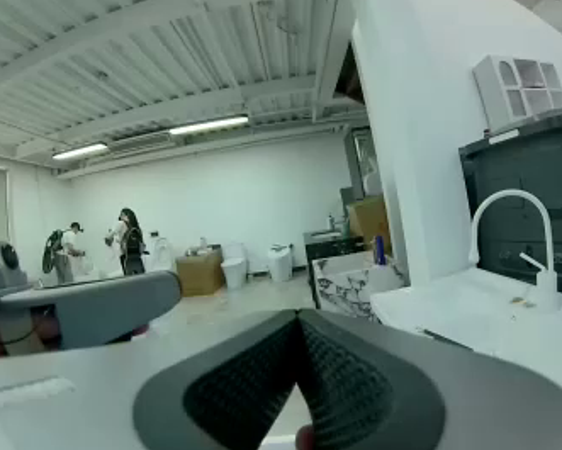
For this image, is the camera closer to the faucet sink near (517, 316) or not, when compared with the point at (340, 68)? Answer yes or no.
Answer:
yes
